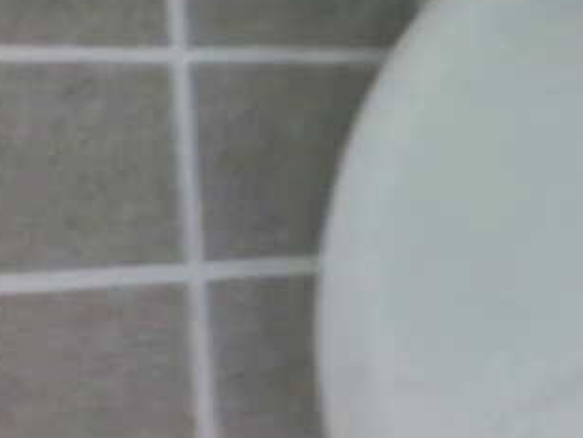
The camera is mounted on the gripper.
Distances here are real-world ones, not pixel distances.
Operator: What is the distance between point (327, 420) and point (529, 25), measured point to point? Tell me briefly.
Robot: The 3D distance between point (327, 420) and point (529, 25) comes to 8.7 centimetres.
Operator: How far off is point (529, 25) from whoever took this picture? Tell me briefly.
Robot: The picture puts point (529, 25) at a depth of 22.5 centimetres.
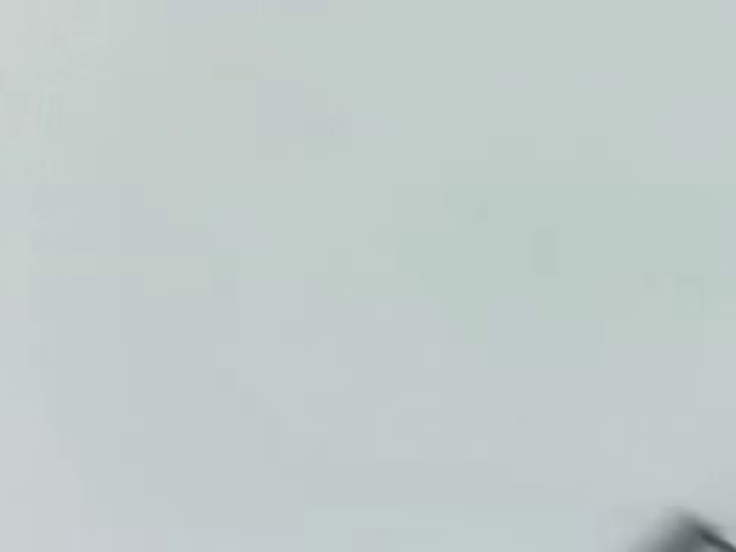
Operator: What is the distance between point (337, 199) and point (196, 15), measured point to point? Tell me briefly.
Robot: The 3D distance between point (337, 199) and point (196, 15) comes to 7.5 centimetres.
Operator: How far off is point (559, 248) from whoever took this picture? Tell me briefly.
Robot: The picture puts point (559, 248) at a depth of 59.1 centimetres.
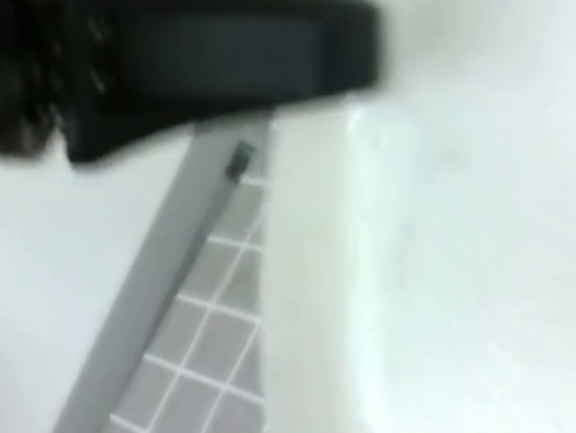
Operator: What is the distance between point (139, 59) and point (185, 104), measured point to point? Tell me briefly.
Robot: The 3D distance between point (139, 59) and point (185, 104) comes to 1.4 centimetres.
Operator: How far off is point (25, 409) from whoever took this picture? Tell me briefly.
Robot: The picture puts point (25, 409) at a depth of 70.7 centimetres.
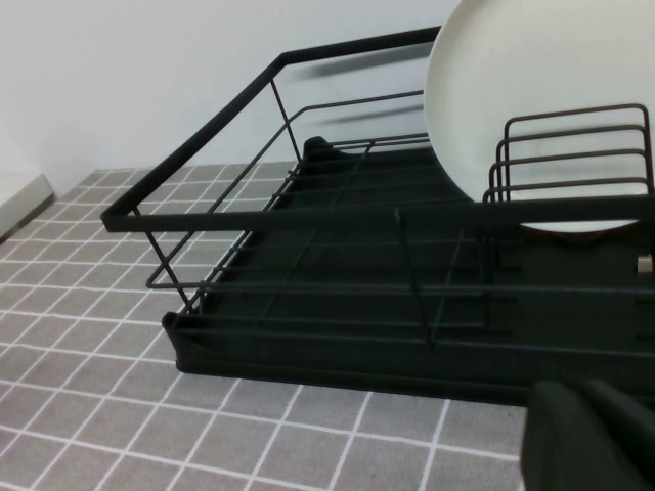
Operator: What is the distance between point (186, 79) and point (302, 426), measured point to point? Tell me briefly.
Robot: The 3D distance between point (186, 79) and point (302, 426) comes to 52.4 centimetres.
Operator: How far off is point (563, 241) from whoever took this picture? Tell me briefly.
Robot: The picture puts point (563, 241) at a depth of 48.4 centimetres.
